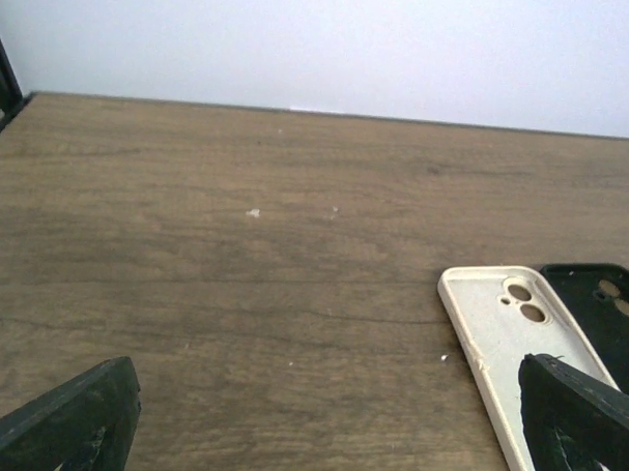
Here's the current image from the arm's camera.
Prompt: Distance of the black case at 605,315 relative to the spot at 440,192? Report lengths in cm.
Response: Straight line: 15.4 centimetres.

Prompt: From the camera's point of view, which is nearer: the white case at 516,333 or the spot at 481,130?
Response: the white case at 516,333

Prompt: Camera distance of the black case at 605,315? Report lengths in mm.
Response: The depth is 267 millimetres.

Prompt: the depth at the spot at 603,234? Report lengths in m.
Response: Maybe 0.338 metres.

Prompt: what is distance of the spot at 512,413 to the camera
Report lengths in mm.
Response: Close to 209 millimetres.

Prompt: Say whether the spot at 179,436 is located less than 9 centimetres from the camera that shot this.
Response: No

